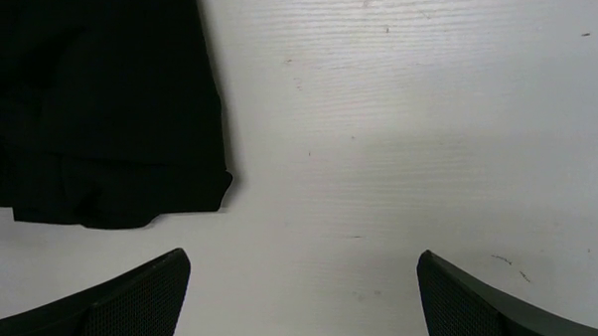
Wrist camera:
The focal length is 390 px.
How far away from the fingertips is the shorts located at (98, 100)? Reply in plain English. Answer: Distance from the fingertips to the shorts located at (98, 100): 24.5 cm.
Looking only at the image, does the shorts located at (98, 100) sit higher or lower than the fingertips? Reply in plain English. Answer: The shorts located at (98, 100) is higher in the image.
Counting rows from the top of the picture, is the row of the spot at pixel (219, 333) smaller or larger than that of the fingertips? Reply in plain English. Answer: The row number is larger for the spot at pixel (219, 333).
